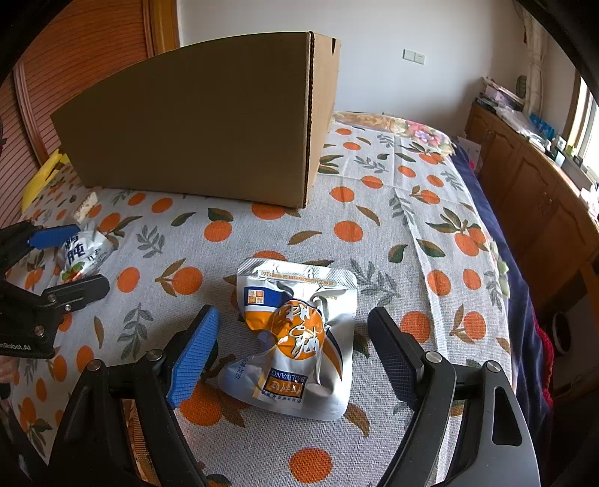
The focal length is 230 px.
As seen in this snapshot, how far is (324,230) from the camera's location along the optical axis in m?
0.16

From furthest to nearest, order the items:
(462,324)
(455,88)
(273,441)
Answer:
(455,88) > (462,324) > (273,441)

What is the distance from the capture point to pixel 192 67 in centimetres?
9.1

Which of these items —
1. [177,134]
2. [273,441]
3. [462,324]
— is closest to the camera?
[273,441]

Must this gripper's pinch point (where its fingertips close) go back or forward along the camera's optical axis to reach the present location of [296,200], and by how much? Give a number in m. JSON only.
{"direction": "forward", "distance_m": 0.033}

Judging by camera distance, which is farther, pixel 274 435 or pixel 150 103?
pixel 150 103

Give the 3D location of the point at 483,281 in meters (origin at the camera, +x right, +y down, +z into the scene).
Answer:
(0.144, 0.025, 0.129)

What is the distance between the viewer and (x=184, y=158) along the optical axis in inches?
5.86

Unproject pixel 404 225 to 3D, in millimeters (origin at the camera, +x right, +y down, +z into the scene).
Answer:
(86, -18, 163)

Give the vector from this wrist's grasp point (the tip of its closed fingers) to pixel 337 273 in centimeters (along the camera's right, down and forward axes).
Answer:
(2.4, -2.2, 0.1)

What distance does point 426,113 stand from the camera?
143.1cm

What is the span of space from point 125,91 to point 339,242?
0.625ft

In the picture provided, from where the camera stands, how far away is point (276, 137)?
0.410 feet

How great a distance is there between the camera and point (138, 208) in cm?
17.5

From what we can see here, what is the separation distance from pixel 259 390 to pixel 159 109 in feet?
0.57

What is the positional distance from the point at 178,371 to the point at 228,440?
0.05m

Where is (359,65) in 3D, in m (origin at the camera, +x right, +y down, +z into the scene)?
(0.504, -1.391, 1.294)

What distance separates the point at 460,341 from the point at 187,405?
157mm

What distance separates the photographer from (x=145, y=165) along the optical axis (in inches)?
6.30

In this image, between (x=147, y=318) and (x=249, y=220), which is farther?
(x=249, y=220)

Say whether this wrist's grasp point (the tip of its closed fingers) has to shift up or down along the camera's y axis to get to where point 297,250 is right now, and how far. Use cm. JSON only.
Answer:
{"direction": "up", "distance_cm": 3.5}

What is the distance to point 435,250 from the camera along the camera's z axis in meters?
0.15

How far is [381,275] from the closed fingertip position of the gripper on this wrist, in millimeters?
58

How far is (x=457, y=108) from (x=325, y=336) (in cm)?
214.4

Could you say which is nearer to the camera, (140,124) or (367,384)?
(367,384)

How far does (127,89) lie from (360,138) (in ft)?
0.83

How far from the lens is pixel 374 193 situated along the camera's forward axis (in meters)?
0.19
